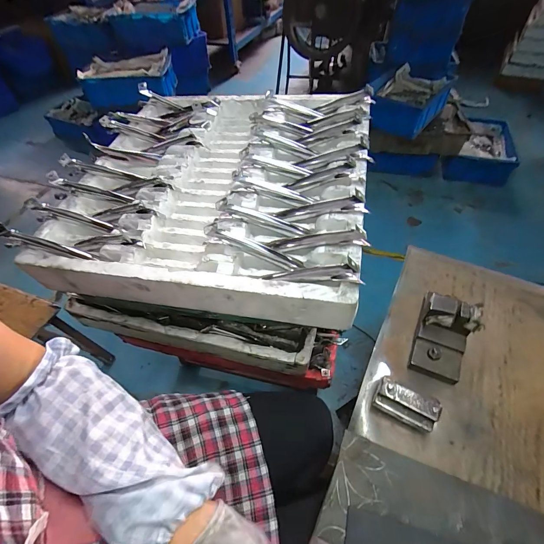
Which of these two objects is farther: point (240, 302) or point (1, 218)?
point (1, 218)

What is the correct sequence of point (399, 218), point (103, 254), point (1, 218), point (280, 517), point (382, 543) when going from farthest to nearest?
1. point (1, 218)
2. point (399, 218)
3. point (103, 254)
4. point (280, 517)
5. point (382, 543)

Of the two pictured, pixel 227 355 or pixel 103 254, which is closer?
pixel 103 254

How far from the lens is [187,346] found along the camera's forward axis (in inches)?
26.03

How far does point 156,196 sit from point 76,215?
0.137 m

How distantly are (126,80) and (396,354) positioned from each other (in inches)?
73.97

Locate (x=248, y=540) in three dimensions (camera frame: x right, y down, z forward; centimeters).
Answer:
(-2.3, 26.1, 29.9)

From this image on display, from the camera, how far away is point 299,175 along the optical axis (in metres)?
0.571

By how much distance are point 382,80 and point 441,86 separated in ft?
1.086

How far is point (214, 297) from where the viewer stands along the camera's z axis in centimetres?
45.2

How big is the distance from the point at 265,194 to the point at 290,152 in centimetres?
13.9

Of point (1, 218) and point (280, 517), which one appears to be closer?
point (280, 517)

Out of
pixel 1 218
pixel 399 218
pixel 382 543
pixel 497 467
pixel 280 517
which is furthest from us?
pixel 1 218

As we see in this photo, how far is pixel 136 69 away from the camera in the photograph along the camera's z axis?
1686 mm

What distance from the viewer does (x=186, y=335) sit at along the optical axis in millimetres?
623

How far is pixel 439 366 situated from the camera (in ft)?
1.385

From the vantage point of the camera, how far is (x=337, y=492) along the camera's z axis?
365 millimetres

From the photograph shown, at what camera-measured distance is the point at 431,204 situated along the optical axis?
1.667 metres

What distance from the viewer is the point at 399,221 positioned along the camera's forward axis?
161.4 cm

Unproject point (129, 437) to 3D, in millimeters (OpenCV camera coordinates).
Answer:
(-153, 178, 332)

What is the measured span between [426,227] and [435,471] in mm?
1480

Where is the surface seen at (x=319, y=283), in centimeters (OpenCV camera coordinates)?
(6.4, 1.6, 41.6)

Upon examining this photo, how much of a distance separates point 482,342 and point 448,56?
179.5 centimetres
